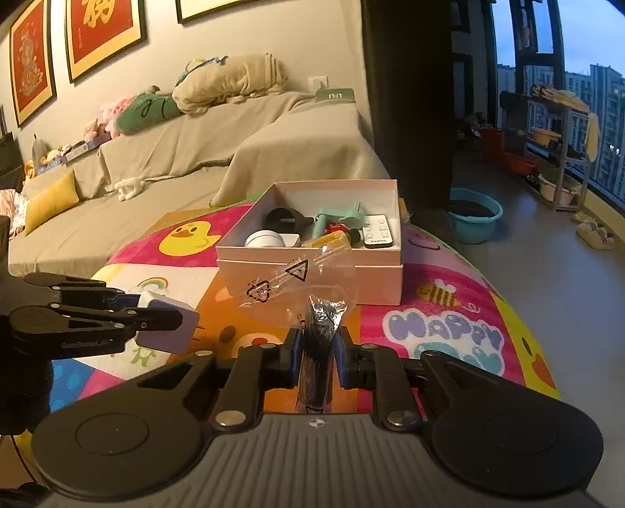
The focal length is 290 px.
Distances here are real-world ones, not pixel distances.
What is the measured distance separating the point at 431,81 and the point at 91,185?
1.732 meters

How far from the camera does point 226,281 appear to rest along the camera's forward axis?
328mm

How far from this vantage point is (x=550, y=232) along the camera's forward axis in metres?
1.350

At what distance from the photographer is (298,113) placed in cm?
79.5

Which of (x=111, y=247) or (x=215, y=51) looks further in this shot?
(x=215, y=51)

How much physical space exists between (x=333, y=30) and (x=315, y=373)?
1.392 meters

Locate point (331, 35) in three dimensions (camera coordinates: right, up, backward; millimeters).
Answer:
(64, 1014, -1005)

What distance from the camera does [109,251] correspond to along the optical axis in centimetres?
71.4

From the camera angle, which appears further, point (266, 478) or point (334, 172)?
point (334, 172)

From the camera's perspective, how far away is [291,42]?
1035mm

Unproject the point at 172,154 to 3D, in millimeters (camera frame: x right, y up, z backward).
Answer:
(-653, 491, -1138)

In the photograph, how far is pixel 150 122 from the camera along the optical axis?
105.5 centimetres

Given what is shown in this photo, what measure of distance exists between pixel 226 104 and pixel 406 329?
3.735 ft

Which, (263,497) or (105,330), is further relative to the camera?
(105,330)

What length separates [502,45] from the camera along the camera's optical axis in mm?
2022

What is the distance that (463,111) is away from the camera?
2.863m

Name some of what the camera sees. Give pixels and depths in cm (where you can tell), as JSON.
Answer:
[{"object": "colourful cartoon mat", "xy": [441, 324], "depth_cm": 27.1}, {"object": "covered sofa", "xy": [195, 164], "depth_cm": 114.8}, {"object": "pink box", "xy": [381, 284], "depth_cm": 28.4}, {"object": "teal basin", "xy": [475, 213]}]

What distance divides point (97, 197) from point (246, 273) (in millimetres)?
1556
